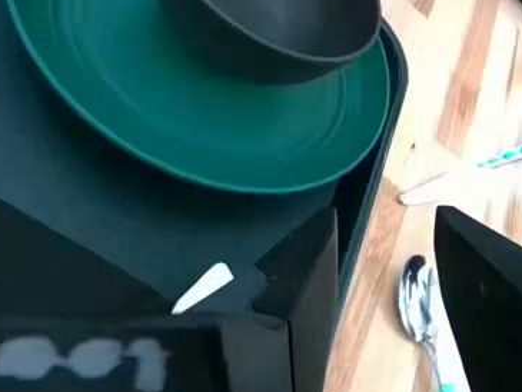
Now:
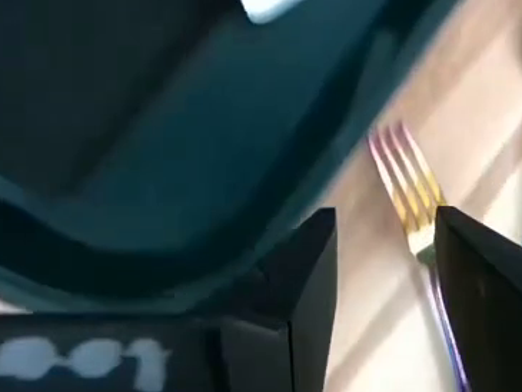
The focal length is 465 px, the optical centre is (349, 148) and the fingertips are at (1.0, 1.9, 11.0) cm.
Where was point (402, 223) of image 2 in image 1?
out of view
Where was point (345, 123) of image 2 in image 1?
out of view
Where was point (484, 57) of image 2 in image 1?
[368, 337]
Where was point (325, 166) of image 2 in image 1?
out of view
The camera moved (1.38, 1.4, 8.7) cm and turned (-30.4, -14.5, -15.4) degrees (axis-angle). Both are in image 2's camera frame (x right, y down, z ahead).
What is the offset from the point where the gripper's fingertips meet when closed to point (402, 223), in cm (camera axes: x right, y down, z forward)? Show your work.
In image 1: out of view, so can't triangulate
Estimated depth: about 24.8 cm
Right of the camera = (x - centre x) * depth / focal length = (402 - 349) * 24.8 / 465 = 2.8 cm
Down from the camera = (y - centre y) * depth / focal length = (223 - 148) * 24.8 / 465 = 4.0 cm
From the fingertips = (right, down, depth) - fingertips = (2.8, 4.0, 24.8) - (1.0, 1.9, 11.0) = (1.8, 2.1, 13.8) cm
Between the fingers? no
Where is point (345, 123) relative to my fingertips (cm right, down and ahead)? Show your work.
In image 1: out of view, so can't triangulate
Estimated depth: about 21.3 cm
Right of the camera = (x - centre x) * depth / focal length = (345 - 349) * 21.3 / 465 = -0.2 cm
Down from the camera = (y - centre y) * depth / focal length = (123 - 148) * 21.3 / 465 = -1.1 cm
From the fingertips = (right, down, depth) - fingertips = (-0.2, -1.1, 21.3) - (1.0, 1.9, 11.0) = (-1.2, -3.0, 10.3) cm
Between the fingers? no
